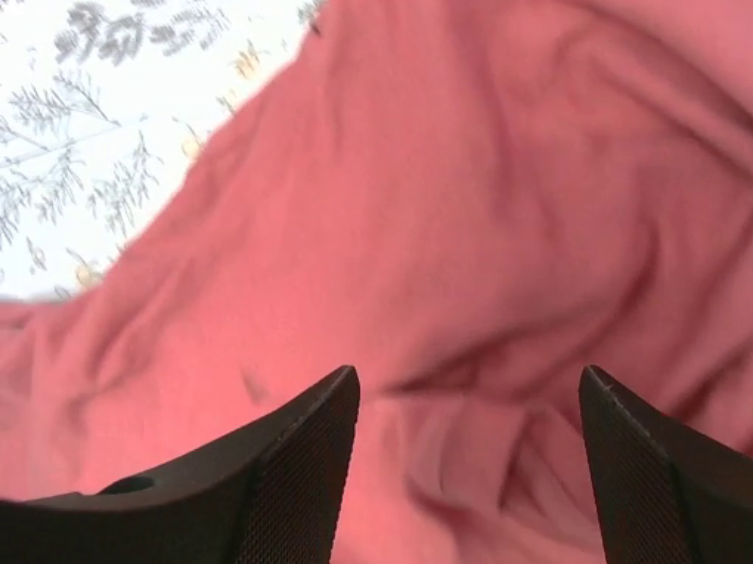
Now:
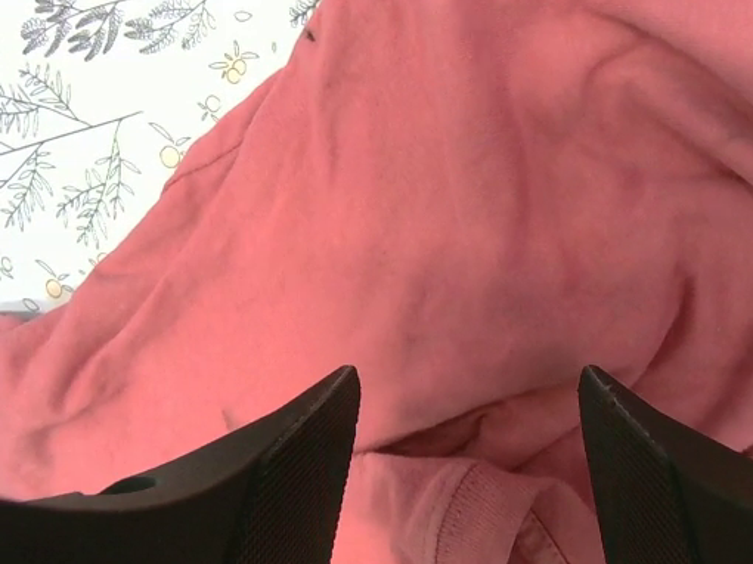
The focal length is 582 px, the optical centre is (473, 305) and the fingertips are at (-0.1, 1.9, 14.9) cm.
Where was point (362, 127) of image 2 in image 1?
[363, 109]
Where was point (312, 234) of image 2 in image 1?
[320, 207]
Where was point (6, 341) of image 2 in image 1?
[45, 318]
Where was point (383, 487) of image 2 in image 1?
[391, 426]
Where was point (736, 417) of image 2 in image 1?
[698, 342]
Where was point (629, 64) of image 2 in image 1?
[595, 41]
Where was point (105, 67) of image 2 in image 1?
[133, 70]
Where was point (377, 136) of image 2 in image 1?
[376, 116]
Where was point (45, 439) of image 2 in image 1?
[80, 410]
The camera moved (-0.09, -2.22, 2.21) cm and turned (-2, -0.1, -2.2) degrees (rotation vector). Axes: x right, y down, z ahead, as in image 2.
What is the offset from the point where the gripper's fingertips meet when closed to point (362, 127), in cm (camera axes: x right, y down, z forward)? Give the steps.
Same point in image 1: (363, 109)
Lens distortion: small
With the camera's turn undone = (363, 109) rotated by (2, 0.1, 2.2) degrees = (371, 82)
Parallax in y = 82 - 127 = -45 px
Pixels from centre = 82 - 305 = -223 px
Depth = (focal length * move down - pixels from centre * move ahead) / parallax = (582 * (-2.22) - (-223) * 2.21) / (-45) = (-1292.04 - (-492.83)) / (-45) = -799.21 / (-45) = 17.8 cm
Right of the camera = (x - centre x) * depth / focal length = (362 - 473) * 17.8 / 582 = -3.4 cm
Down from the camera = (y - centre y) * depth / focal length = (127 - 305) * 17.8 / 582 = -5.4 cm
From the fingertips = (right, down, depth) - fingertips = (-3.4, -5.4, 17.8) - (-0.1, 1.9, 14.9) = (-3.3, -7.3, 2.9) cm
Is that point where the fingertips would close? no
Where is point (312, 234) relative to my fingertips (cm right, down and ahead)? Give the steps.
Same point in image 1: (320, 207)
Lens distortion: small
With the camera's turn undone = (320, 207) rotated by (2, 0.1, 2.2) degrees = (324, 180)
Parallax in y = 180 - 234 = -54 px
Pixels from centre = 180 - 305 = -125 px
Depth = (focal length * move down - pixels from centre * move ahead) / parallax = (582 * (-2.22) - (-125) * 2.21) / (-54) = (-1292.04 - (-276.25)) / (-54) = -1015.79 / (-54) = 18.8 cm
Right of the camera = (x - centre x) * depth / focal length = (312 - 473) * 18.8 / 582 = -5.2 cm
Down from the camera = (y - centre y) * depth / focal length = (234 - 305) * 18.8 / 582 = -2.3 cm
From the fingertips = (right, down, depth) - fingertips = (-5.2, -2.3, 18.8) - (-0.1, 1.9, 14.9) = (-5.1, -4.2, 3.9) cm
Is that point where the fingertips would close? no
